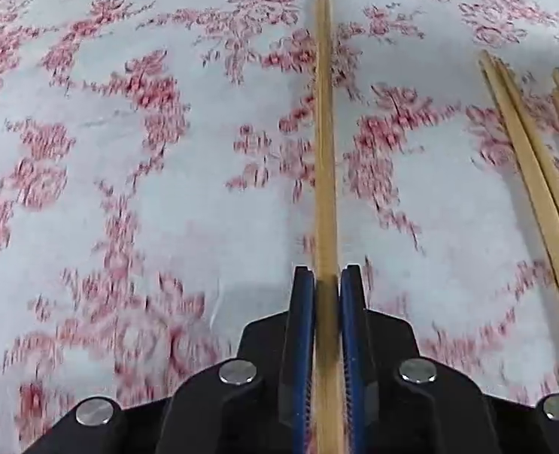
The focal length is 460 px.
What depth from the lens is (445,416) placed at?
0.204ft

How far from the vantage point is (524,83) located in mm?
175

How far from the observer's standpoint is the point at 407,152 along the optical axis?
0.510 feet

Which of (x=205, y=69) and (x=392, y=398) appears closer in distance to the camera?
(x=392, y=398)

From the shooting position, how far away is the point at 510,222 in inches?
5.52

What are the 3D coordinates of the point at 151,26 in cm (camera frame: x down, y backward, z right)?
(-9.0, -19.4, -6.1)

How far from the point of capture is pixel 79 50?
0.616ft

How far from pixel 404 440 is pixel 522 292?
0.275ft

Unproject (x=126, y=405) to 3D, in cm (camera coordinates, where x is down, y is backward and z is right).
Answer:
(4.8, -11.3, -4.1)

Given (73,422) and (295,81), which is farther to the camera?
(295,81)

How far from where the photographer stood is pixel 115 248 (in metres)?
0.138

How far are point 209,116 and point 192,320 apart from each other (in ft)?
0.253

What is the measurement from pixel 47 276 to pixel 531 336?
147 mm

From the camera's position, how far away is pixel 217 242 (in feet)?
0.454

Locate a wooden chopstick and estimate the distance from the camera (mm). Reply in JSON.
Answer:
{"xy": [326, 127], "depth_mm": 158}

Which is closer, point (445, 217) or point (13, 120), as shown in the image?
point (445, 217)

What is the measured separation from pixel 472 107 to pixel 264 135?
8.3 cm

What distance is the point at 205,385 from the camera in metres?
0.072
